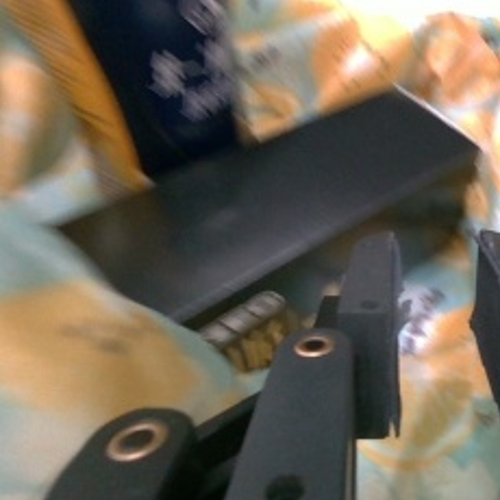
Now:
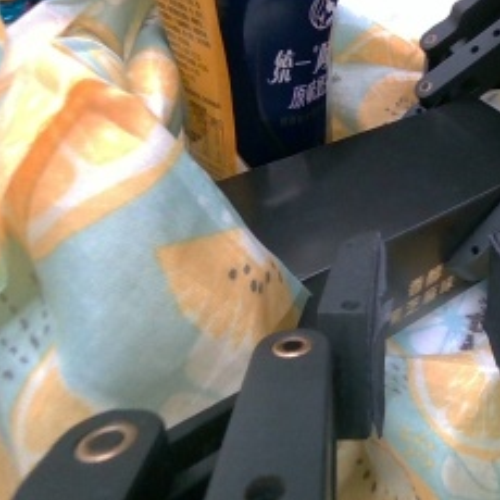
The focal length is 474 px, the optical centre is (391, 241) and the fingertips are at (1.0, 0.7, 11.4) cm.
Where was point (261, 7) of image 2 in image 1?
[129, 12]
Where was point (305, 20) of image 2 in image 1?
[180, 18]
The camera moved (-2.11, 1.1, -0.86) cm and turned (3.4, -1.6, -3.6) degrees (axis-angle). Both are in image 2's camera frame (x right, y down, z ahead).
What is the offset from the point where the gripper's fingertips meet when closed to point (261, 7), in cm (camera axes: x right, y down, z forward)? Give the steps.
Same point in image 1: (129, 12)
Lens distortion: small
Without the rotation = (129, 12) rotated by (-3.4, 1.6, 3.6) degrees = (166, 34)
Shift in x = 166 - 261 = -95 px
Pixels from centre = 166 - 391 = -225 px
Depth = (focal length × move right - pixels from centre × move ahead) / shift = (474 × (-2.11) - (-225) × (-0.86)) / (-95) = (-1000.14 - 193.5) / (-95) = -1193.64 / (-95) = 12.6 cm
Right of the camera = (x - centre x) × depth / focal length = (261 - 391) × 12.6 / 474 = -3.5 cm
Down from the camera = (y - centre y) × depth / focal length = (7 - 241) × 12.6 / 474 = -6.2 cm
Offset = (right, down, depth) - fingertips = (-3.5, -6.2, 12.6) - (1.0, 0.7, 11.4) = (-4.5, -6.9, 1.2) cm
Is that point where the fingertips would close? no
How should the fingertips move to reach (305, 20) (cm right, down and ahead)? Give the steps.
Same point in image 1: (180, 18)
Lens distortion: small
Without the rotation = (180, 18) rotated by (-3.4, 1.6, 3.6) degrees = (214, 42)
Shift in x = 214 - 305 = -91 px
Pixels from centre = 214 - 391 = -177 px
Depth = (focal length × move right - pixels from centre × move ahead) / shift = (474 × (-2.11) - (-177) × (-0.86)) / (-91) = (-1000.14 - 152.22) / (-91) = -1152.36 / (-91) = 12.7 cm
Right of the camera = (x - centre x) × depth / focal length = (305 - 391) × 12.7 / 474 = -2.3 cm
Down from the camera = (y - centre y) × depth / focal length = (20 - 241) × 12.7 / 474 = -5.9 cm
Offset = (right, down, depth) - fingertips = (-2.3, -5.9, 12.7) - (1.0, 0.7, 11.4) = (-3.3, -6.6, 1.3) cm
Is that point where the fingertips would close? no
